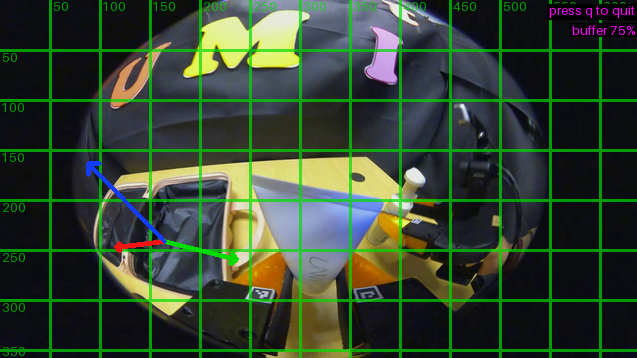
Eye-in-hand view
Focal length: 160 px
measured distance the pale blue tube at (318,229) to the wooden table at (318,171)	17 in
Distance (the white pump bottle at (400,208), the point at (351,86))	16 in
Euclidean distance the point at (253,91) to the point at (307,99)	6 in
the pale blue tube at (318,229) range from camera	3 in
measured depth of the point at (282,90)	14 in
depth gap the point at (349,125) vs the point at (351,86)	4 in
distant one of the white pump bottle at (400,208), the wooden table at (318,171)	The wooden table
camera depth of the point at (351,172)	20 in
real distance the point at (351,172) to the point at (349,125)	7 in
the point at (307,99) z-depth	15 in
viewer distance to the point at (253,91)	13 in
